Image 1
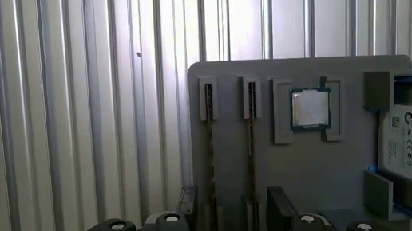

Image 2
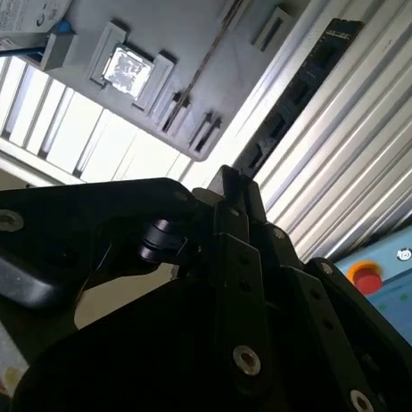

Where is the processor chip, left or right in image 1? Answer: right
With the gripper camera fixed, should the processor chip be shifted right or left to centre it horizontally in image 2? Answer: right
